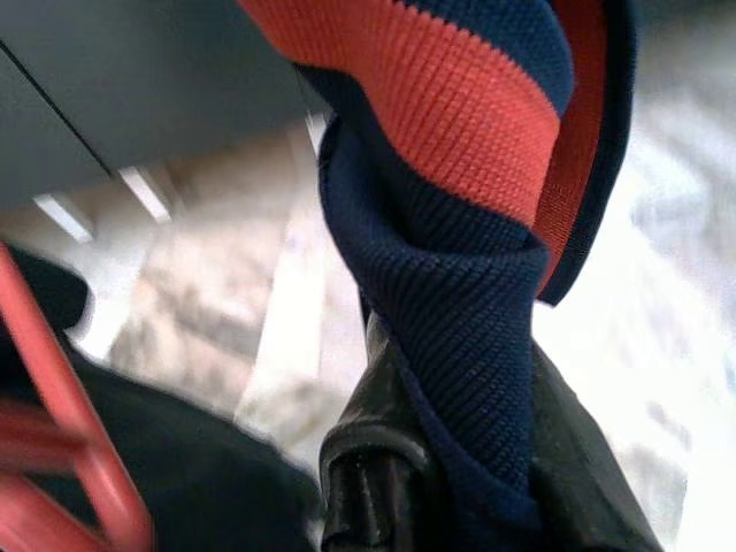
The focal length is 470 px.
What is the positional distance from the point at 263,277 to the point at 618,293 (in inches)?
25.66

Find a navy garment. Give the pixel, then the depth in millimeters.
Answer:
(460, 288), 52 millimeters

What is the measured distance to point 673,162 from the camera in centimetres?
90.9

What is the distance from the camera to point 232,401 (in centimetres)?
79.4

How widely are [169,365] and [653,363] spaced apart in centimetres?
82.5

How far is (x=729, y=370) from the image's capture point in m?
0.690

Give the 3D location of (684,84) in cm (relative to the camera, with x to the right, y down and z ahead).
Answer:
(69.2, -40.9, 101.1)

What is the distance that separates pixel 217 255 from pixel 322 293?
0.260 m

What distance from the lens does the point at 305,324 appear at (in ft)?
2.800

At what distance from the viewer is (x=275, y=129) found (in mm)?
853

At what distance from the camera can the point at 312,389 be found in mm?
785

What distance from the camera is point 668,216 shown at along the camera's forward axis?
852 mm

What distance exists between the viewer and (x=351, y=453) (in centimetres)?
6.1

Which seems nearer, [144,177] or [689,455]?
[689,455]

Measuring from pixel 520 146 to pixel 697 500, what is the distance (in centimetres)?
76.5

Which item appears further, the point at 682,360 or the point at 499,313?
the point at 682,360

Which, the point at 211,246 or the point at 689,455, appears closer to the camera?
the point at 689,455

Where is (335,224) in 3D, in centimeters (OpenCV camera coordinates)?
(-0.5, -0.6, 6.4)
